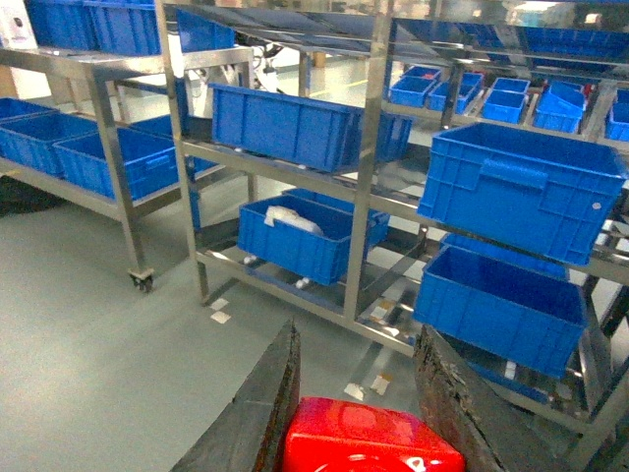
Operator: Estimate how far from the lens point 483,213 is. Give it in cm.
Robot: 74.7 centimeters
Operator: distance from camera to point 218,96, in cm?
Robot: 119.3 centimeters
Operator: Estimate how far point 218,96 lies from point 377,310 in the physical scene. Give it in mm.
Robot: 978 millimeters
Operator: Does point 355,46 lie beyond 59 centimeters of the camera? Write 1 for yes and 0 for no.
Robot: 1
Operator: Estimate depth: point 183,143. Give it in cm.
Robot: 124.8 centimeters
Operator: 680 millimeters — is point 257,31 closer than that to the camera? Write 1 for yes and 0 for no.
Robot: 0
